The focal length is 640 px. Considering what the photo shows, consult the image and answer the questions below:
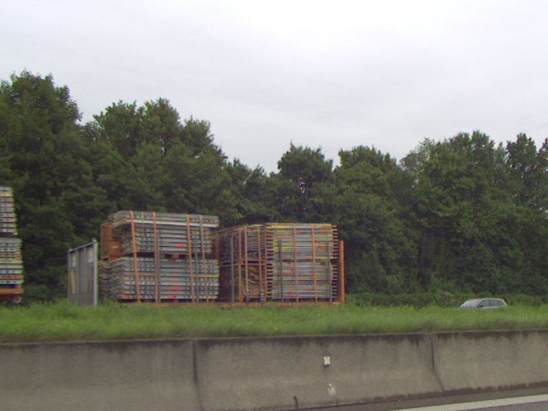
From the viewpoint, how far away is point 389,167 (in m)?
55.8

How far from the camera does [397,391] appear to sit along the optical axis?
26.5ft

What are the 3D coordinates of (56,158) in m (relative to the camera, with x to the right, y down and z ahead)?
(-14.16, -2.92, 42.25)

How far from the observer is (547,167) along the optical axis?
62.9 metres

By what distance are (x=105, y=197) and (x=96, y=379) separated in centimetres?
3301

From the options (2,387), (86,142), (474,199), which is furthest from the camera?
(474,199)

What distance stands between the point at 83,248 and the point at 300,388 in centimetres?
885

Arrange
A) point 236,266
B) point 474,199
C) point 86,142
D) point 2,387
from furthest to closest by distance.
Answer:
point 474,199
point 86,142
point 236,266
point 2,387

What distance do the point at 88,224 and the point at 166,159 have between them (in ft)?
86.8

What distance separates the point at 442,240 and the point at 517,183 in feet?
32.3

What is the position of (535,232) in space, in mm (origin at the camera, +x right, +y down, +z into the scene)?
(23687, 2456, 59030)

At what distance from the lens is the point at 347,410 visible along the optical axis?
22.8 feet

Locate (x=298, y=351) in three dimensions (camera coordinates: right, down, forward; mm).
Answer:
(290, 1675, 7558)

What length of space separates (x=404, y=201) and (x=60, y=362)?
51.1 m

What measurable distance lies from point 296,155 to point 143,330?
146ft

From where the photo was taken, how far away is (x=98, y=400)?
20.1 feet

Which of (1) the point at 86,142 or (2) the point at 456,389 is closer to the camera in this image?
(2) the point at 456,389

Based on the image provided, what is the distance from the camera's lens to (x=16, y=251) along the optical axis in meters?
13.8

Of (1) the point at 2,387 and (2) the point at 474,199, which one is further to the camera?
(2) the point at 474,199

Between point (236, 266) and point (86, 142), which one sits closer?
point (236, 266)

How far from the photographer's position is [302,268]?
1770cm

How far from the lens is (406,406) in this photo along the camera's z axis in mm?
7297

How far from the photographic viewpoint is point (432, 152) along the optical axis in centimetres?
5665
